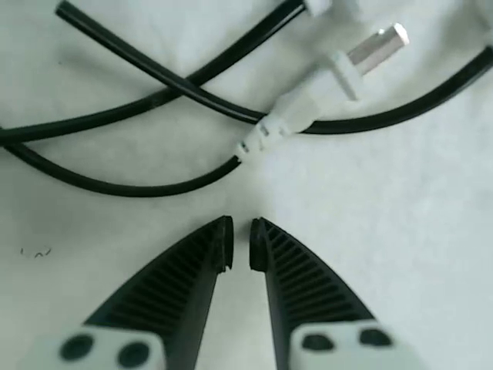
Lengthwise, the bare metal prong comes in at around 15 mm.
